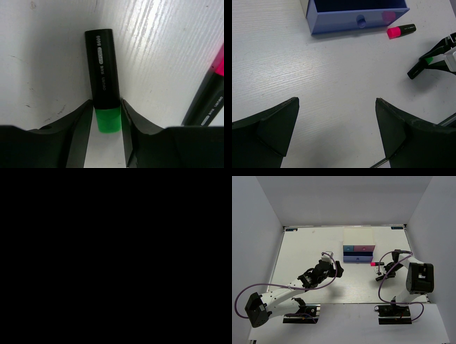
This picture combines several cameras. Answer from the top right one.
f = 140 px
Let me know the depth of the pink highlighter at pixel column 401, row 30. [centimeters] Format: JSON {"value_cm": 38.0}
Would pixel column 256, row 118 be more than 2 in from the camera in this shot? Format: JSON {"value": true}
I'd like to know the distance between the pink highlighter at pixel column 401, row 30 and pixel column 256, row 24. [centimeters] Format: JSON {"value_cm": 35.3}
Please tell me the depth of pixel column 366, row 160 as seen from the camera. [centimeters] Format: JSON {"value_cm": 31.0}
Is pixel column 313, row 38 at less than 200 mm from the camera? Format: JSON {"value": false}
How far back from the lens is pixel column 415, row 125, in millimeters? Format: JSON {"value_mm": 74}
